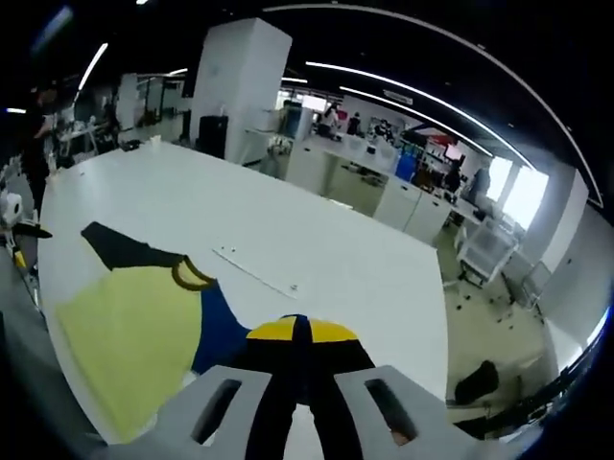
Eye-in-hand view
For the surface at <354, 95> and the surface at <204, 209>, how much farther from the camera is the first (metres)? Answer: 4.499 metres
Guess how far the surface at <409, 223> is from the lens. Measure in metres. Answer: 2.080 metres
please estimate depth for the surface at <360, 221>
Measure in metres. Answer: 0.874 metres
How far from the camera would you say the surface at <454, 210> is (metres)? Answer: 1.760 metres
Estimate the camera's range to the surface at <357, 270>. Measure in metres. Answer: 0.603 metres
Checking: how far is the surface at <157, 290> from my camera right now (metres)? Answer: 0.371 metres
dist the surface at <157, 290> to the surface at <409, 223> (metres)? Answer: 2.313 metres
